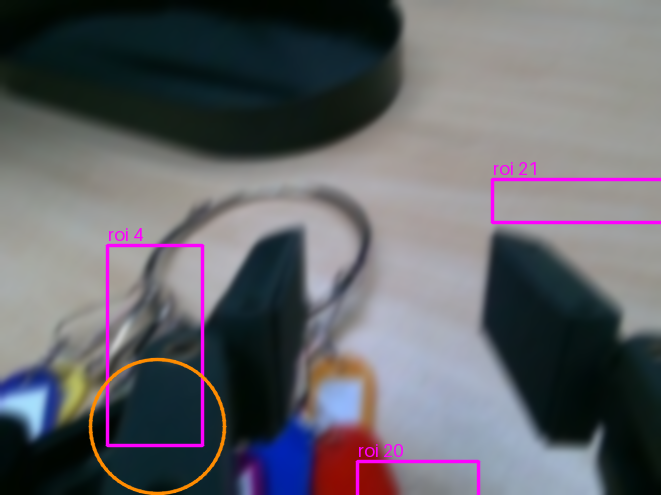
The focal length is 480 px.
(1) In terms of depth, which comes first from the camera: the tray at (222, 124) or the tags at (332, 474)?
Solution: The tags
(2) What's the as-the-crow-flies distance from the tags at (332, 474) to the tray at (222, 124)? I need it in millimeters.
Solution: 163 millimetres
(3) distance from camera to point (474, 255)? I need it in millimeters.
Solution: 185 millimetres
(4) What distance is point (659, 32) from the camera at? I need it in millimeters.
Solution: 292 millimetres
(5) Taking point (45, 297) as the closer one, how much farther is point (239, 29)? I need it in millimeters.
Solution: 150 millimetres
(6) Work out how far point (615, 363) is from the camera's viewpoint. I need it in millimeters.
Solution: 71 millimetres
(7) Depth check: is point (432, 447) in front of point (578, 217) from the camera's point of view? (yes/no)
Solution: Yes
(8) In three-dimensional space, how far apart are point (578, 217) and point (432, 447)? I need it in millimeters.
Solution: 116 millimetres
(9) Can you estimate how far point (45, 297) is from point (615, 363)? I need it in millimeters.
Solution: 198 millimetres
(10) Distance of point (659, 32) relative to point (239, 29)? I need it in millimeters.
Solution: 277 millimetres
